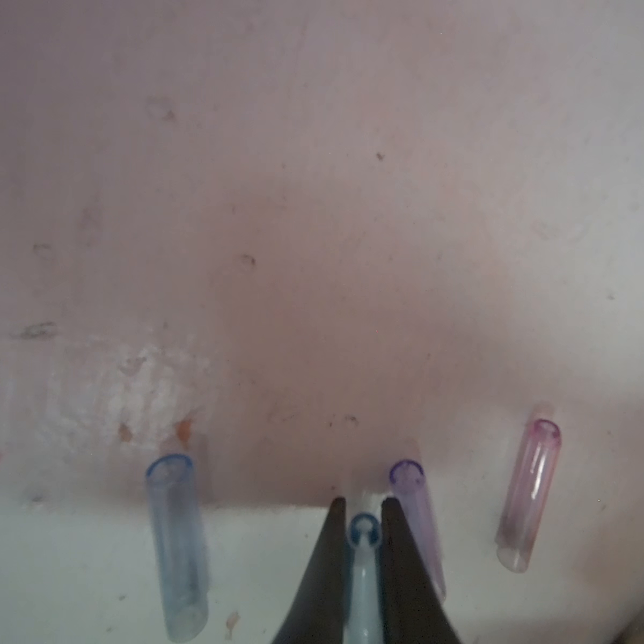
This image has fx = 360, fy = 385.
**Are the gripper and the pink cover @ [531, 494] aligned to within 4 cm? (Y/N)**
N.

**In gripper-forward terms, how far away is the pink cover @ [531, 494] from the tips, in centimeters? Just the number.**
1.7

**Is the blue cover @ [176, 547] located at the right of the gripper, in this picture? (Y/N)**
N.

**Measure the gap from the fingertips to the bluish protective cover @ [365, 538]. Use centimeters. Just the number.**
0.4

